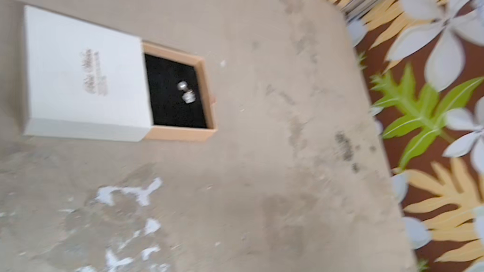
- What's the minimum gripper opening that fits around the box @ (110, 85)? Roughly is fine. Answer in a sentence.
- The box @ (110, 85) measures 10 centimetres across.
